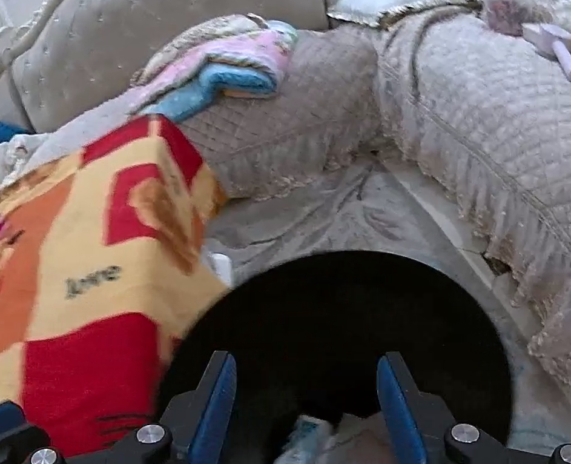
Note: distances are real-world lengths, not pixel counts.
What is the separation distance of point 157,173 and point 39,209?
8.11 inches

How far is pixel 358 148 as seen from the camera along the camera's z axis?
1.194 m

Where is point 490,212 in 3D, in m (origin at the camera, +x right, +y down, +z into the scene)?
(0.418, -0.048, 0.684)

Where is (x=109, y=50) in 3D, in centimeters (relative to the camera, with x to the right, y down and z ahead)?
(-76.4, -80.3, 136.1)

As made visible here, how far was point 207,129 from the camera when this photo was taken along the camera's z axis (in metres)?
1.046

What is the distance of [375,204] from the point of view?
1.047 m

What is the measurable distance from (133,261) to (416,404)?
0.848 ft

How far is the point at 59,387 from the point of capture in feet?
0.651

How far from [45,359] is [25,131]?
185.5 cm

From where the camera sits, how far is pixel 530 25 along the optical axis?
0.687 m

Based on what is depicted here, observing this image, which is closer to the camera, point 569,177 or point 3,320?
point 3,320

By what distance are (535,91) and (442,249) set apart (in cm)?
45.1

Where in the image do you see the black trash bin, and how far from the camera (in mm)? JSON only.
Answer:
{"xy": [449, 323], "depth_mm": 213}

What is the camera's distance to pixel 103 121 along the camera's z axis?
1.150m

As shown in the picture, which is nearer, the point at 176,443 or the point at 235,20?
the point at 176,443

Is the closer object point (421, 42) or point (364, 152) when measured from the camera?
point (421, 42)

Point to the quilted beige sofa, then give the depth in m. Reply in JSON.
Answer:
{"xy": [510, 129], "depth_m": 0.554}

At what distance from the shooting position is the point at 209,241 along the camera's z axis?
112.1 centimetres

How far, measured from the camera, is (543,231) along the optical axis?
50.7 centimetres
